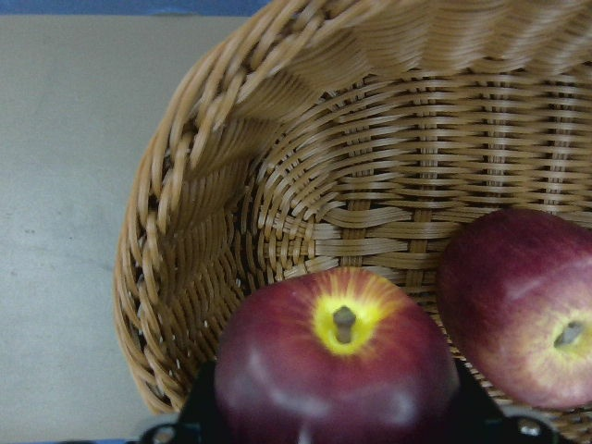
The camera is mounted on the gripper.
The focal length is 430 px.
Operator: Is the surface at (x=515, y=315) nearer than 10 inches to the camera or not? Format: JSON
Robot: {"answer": true}
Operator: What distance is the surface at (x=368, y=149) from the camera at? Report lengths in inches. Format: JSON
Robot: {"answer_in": 7.9}
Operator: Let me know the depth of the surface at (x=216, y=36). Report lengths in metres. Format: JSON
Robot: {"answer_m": 0.185}
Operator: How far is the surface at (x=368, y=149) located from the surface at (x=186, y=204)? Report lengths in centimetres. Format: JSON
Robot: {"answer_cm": 9.2}
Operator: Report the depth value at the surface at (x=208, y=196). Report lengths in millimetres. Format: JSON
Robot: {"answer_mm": 168}
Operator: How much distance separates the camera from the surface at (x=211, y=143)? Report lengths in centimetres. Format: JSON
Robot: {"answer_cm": 13.8}
